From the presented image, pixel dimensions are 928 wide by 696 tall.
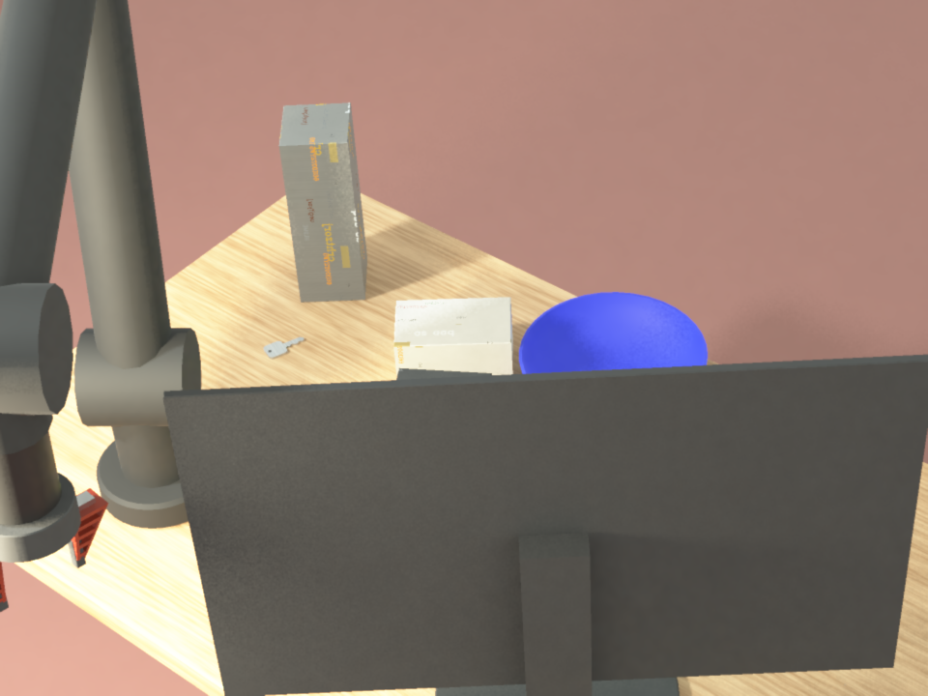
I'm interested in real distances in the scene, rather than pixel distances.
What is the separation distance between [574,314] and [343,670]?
23.39 inches

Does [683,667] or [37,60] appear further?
[683,667]

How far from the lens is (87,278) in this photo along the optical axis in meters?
1.87

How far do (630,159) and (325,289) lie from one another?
4.418 feet

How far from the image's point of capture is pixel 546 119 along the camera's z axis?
3585mm

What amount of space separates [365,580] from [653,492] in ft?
0.81

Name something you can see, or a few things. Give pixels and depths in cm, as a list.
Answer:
- key (280,348): 219.0 cm

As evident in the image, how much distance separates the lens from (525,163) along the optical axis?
11.449 ft

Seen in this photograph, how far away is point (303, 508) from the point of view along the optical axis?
5.145ft

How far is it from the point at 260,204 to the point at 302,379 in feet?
4.36

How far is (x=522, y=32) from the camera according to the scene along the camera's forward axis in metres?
3.80

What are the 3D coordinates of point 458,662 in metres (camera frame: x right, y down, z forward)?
(-0.004, 0.265, 1.695)

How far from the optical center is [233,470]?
1.54 metres

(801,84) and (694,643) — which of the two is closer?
(694,643)

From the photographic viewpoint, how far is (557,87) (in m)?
3.66

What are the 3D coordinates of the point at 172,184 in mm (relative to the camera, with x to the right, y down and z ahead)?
(-507, -285, 3498)

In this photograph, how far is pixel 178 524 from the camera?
78.72 inches

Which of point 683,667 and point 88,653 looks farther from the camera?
point 88,653
